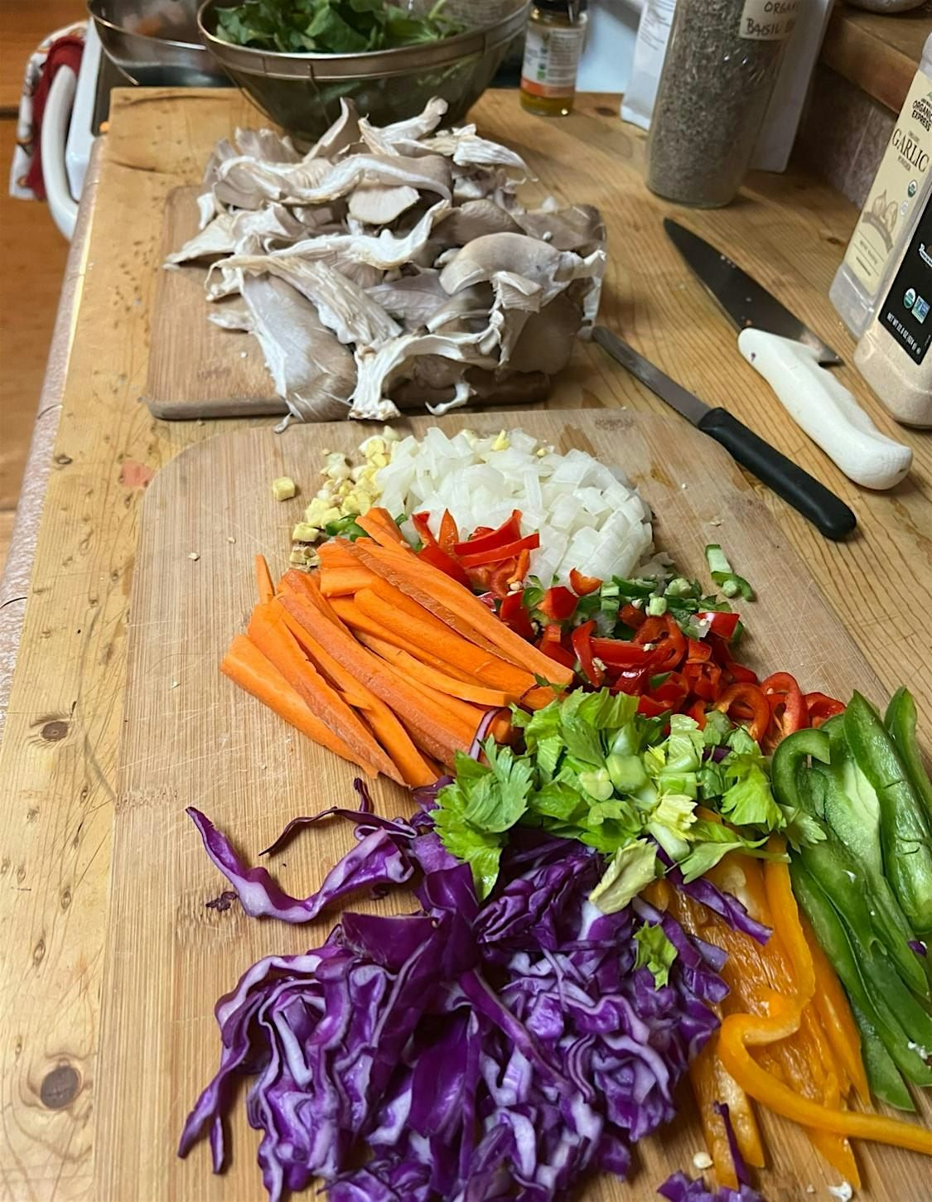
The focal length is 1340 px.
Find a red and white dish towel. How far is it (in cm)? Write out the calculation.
Pixel: (36, 104)
Edge pixels: (17, 196), (68, 26)
Apparent size = sqrt((68 - 17)^2 + (196 - 26)^2) = 177 px
Physical size: about 15.9 cm
Distance from the camera = focal length * physical size / apparent size = 1340 * 15.9 / 177 = 120.4 cm
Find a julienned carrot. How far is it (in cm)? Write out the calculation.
Pixel: (456, 607)
Edge pixels: (357, 543), (572, 682)
Apparent size = sqrt((572 - 357)^2 + (682 - 543)^2) = 256 px
Physical size: about 11.0 cm
Distance from the camera = focal length * physical size / apparent size = 1340 * 11.0 / 256 = 57.6 cm
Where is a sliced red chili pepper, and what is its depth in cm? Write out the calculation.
Pixel: (500, 552)
Edge pixels: (461, 562), (539, 541)
Apparent size = sqrt((539 - 461)^2 + (562 - 541)^2) = 81 px
Physical size: about 3.6 cm
Distance from the camera = focal length * physical size / apparent size = 1340 * 3.6 / 81 = 59.6 cm
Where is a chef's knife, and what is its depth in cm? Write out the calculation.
Pixel: (796, 367)
Edge pixels: (668, 218), (892, 485)
Apparent size = sqrt((892 - 668)^2 + (485 - 218)^2) = 349 px
Physical size: about 19.0 cm
Distance from the camera = focal length * physical size / apparent size = 1340 * 19.0 / 349 = 73.0 cm
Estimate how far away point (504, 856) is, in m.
0.507
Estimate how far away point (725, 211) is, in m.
0.934
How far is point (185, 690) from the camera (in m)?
0.568
